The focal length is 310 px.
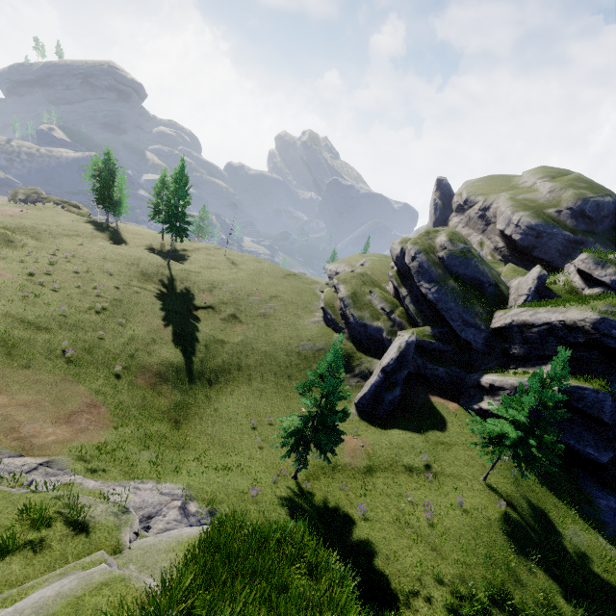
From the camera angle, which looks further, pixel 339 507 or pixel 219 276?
pixel 219 276

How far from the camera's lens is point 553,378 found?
18.3m

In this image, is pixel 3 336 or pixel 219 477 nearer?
pixel 219 477

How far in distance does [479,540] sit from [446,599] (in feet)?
14.3

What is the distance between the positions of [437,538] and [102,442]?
64.4 ft

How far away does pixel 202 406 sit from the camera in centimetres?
2711

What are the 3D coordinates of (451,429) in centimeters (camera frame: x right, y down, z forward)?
(1240, 1049, 2653)

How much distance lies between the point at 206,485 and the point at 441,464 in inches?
645

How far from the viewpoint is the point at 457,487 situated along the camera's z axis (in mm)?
20828

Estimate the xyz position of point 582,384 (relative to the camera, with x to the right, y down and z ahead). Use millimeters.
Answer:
(18555, 5167, 20797)

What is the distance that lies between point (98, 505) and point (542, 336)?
2986cm

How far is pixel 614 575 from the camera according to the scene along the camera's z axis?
1745 cm

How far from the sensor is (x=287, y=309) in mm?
44656

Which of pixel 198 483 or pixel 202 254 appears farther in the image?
pixel 202 254

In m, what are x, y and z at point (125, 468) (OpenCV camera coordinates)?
(-9.40, 8.26, 15.88)

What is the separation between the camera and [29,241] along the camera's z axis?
3869cm

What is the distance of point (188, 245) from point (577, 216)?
66481mm

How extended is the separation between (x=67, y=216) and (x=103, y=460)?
199ft

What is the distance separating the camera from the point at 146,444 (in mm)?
19656

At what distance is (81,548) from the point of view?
8.48 metres

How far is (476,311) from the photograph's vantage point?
3091 cm

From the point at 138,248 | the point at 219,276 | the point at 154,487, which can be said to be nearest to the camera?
the point at 154,487

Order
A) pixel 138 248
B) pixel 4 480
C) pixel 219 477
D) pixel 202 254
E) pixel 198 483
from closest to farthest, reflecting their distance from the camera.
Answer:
pixel 4 480 → pixel 198 483 → pixel 219 477 → pixel 138 248 → pixel 202 254
